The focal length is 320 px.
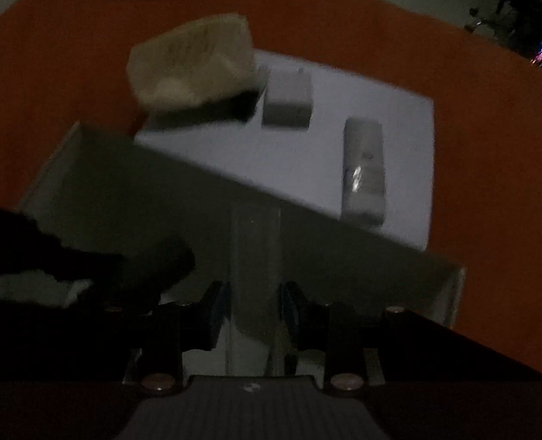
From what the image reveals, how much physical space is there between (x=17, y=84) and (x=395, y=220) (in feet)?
2.282

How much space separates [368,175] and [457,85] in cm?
32.8

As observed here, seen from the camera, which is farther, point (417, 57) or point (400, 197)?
point (417, 57)

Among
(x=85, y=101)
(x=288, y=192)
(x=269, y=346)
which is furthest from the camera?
(x=85, y=101)

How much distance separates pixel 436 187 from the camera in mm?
377

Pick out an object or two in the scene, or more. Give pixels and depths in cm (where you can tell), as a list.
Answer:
- clear cylindrical plastic tube (255, 268)
- white elongated plastic stick (364, 169): 33.3 cm

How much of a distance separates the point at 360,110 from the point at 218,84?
18.2cm

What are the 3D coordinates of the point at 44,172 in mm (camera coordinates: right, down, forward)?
(-202, -42, 233)

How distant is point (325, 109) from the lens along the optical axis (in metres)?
0.385

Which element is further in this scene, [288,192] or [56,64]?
[56,64]

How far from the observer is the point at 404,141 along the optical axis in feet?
1.215

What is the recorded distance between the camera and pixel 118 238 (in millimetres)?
329

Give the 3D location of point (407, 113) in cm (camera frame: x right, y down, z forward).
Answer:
(18.5, -14.3, 39.0)

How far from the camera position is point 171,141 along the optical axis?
1.171 ft

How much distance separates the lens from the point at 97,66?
46.8cm

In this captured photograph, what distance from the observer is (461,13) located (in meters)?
1.454

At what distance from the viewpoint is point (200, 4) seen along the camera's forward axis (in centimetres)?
55.2

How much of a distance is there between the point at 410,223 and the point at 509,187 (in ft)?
0.737
